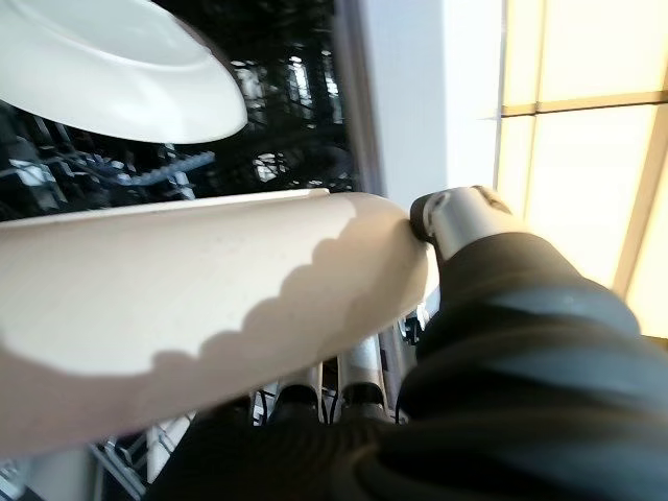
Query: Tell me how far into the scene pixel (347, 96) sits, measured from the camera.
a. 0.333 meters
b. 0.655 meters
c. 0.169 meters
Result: c.
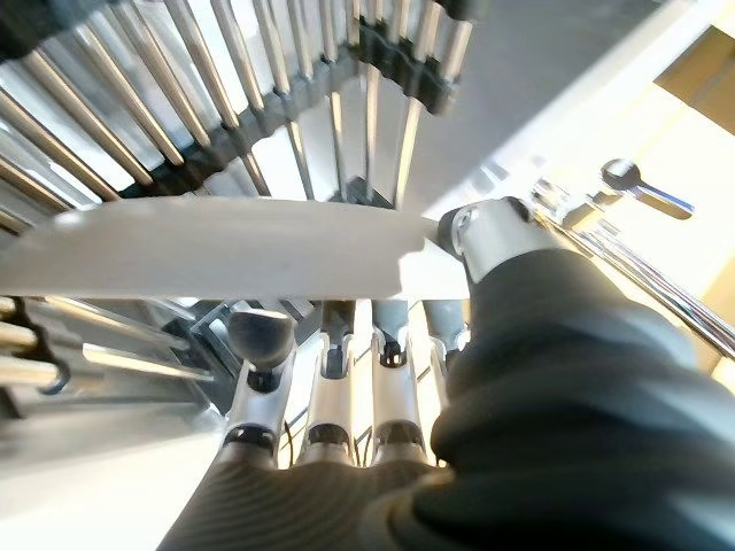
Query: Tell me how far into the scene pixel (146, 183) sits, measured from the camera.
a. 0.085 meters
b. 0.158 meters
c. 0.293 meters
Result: b.
